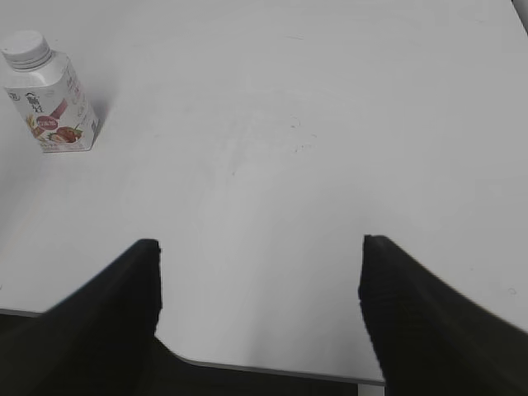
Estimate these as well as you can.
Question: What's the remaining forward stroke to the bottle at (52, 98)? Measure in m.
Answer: About 0.282 m, forward only.

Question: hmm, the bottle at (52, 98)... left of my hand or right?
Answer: Left, as far as I can tell.

